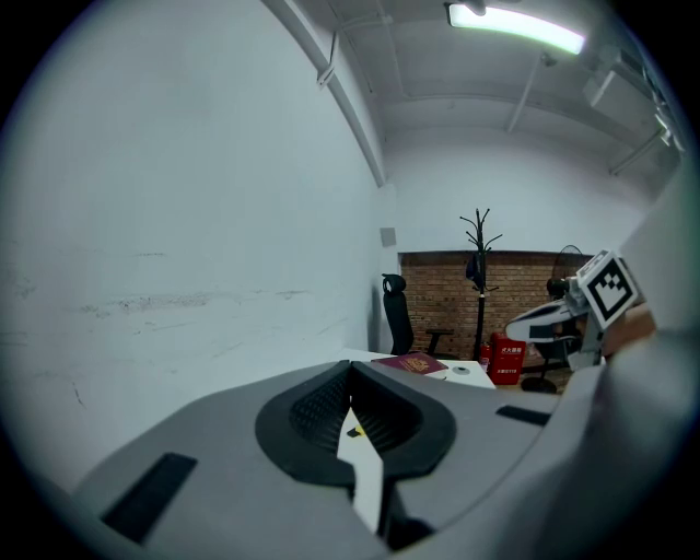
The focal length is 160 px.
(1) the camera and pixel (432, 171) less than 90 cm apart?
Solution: no
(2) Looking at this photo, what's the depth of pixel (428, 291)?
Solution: approx. 183 cm
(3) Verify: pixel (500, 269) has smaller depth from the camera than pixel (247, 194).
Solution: no
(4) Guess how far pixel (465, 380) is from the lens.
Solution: approx. 45 cm
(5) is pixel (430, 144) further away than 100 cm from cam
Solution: yes
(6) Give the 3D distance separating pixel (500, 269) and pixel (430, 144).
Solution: approx. 179 cm
